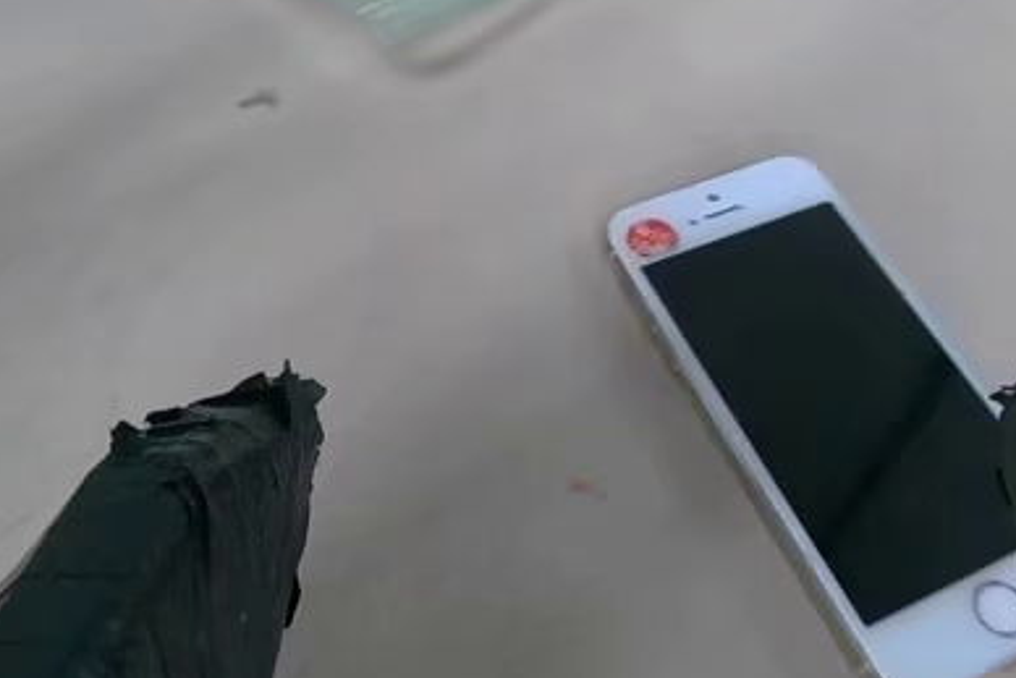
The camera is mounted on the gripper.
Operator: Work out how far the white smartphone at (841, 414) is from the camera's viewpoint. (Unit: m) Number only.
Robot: 0.204
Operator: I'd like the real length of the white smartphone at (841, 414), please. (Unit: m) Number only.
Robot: 0.117
